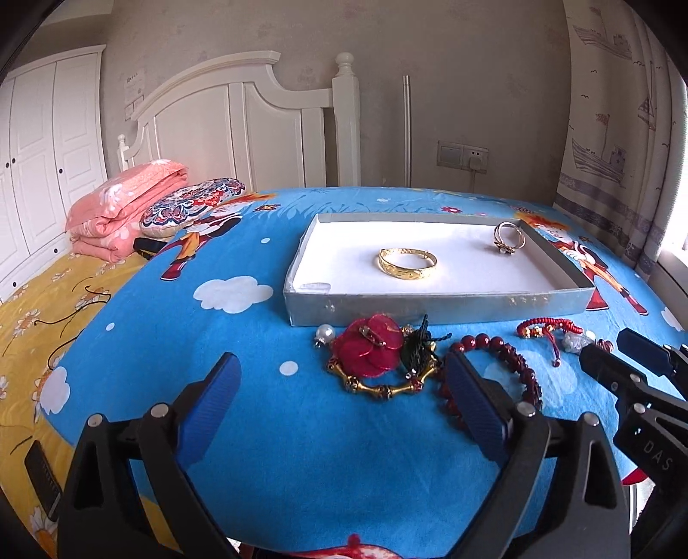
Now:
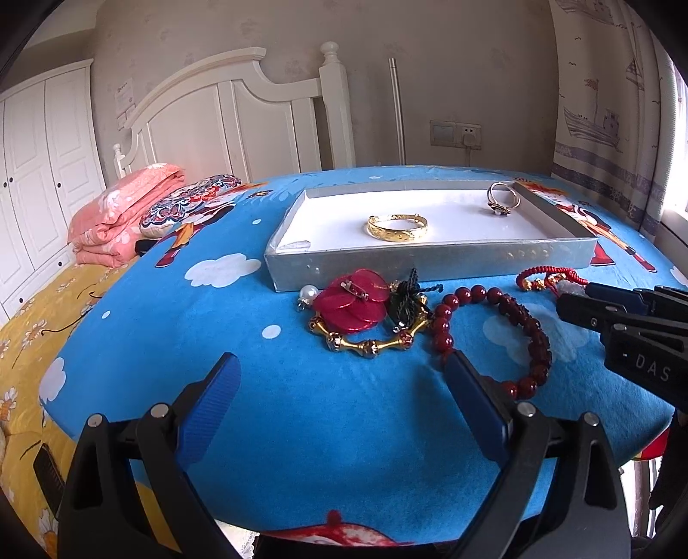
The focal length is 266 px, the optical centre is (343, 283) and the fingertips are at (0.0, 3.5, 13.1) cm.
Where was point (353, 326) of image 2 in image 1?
[370, 372]
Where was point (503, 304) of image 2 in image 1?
[504, 353]
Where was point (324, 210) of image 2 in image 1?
[335, 237]
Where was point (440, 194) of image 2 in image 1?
[449, 228]
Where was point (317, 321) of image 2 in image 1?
[335, 363]
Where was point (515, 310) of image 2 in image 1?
[514, 360]
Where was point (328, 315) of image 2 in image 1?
[347, 361]
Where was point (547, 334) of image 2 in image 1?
[540, 383]
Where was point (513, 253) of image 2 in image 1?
[515, 300]
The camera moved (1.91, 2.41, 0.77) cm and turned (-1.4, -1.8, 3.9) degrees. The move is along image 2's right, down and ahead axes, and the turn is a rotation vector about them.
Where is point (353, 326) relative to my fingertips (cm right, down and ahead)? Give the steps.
In image 1: (370, 372)
Lens distortion: too large to triangulate
Depth by eye ≈ 14.2 cm
Right of the camera = (x - centre x) · depth / focal length = (353 - 343) · 14.2 / 266 = 0.5 cm
Down from the camera = (y - centre y) · depth / focal length = (326 - 283) · 14.2 / 266 = 2.3 cm
From the fingertips = (right, down, depth) - fingertips = (0.5, 2.3, 14.2) - (0.0, 3.5, 13.1) = (0.5, -1.2, 1.1) cm
If I closed now, would that point be between the fingertips? maybe
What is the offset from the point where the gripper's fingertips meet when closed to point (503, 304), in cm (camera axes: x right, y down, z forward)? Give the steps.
In image 1: (504, 353)
Lens distortion: too large to triangulate
Depth by eye ≈ 15.0 cm
Right of the camera ≈ 10.5 cm
Down from the camera ≈ 1.4 cm
From the fingertips = (right, down, depth) - fingertips = (10.5, 1.4, 15.0) - (0.0, 3.5, 13.1) = (10.5, -2.1, 1.9) cm
If I closed now, would that point be between the fingertips? no
